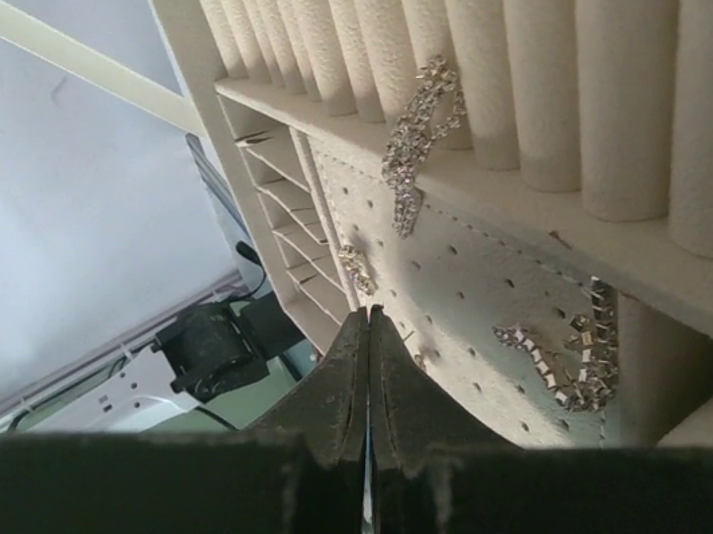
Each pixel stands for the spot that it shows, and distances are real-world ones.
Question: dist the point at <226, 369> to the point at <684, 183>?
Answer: 51.8 centimetres

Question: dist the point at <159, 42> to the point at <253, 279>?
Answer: 34.3 centimetres

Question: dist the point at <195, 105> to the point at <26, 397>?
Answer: 84.2 centimetres

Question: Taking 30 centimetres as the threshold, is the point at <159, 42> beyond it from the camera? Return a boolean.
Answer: true

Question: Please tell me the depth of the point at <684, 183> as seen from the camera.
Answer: 6.8 centimetres

